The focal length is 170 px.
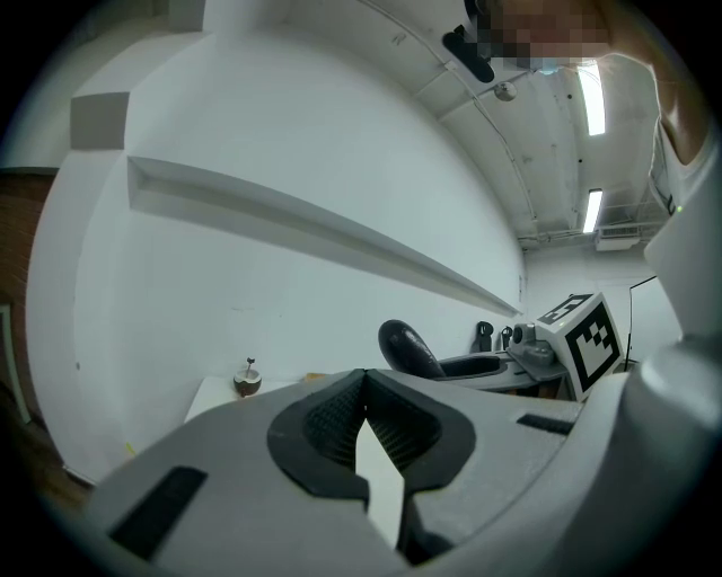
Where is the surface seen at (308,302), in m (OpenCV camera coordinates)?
(-0.246, 0.076, 0.746)

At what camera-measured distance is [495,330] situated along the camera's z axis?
7.055 ft

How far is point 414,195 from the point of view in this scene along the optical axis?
965 mm

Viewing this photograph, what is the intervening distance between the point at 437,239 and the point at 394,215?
15.69 inches

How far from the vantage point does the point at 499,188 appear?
6.810ft

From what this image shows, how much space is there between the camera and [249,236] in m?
0.617

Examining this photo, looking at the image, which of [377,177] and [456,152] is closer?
[377,177]

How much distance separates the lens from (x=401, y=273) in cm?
106.3

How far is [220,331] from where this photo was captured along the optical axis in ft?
1.801

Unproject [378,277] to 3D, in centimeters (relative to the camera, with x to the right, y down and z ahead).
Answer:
(8.7, -4.6, 96.0)

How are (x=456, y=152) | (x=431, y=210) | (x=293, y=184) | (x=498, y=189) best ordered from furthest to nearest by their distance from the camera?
(x=498, y=189) → (x=456, y=152) → (x=431, y=210) → (x=293, y=184)

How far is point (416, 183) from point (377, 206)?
0.449m

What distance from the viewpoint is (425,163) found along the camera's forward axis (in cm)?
108.3

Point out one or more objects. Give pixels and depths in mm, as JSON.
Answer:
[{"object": "eggplant", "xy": [410, 348], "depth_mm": 156}]

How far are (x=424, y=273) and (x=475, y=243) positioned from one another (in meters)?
0.770

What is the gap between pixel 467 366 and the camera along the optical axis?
0.565 feet

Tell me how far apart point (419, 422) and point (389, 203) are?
3.065ft

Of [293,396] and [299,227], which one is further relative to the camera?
[299,227]
